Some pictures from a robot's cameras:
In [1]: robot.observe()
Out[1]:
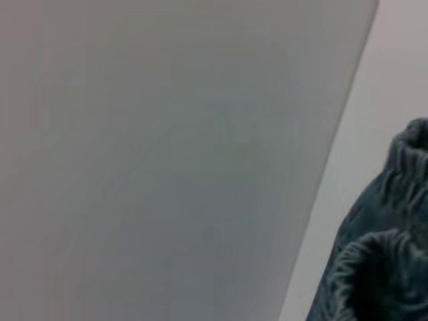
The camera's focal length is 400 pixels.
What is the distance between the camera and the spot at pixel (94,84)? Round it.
approximately 13 inches
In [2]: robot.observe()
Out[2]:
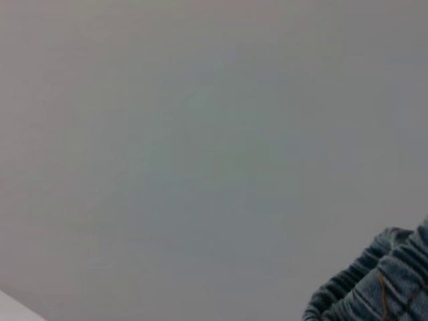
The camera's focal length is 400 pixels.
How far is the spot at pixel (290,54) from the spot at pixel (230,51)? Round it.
approximately 2 inches
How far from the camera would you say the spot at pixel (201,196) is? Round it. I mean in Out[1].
approximately 16 inches
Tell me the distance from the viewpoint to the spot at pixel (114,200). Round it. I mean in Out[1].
approximately 15 inches
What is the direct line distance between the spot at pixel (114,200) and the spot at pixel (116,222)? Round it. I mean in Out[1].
approximately 1 inch
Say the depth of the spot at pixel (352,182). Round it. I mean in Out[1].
approximately 14 inches
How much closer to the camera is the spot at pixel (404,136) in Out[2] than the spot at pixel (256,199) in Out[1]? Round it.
3 inches
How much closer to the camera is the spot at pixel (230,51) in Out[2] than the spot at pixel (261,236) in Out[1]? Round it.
4 inches
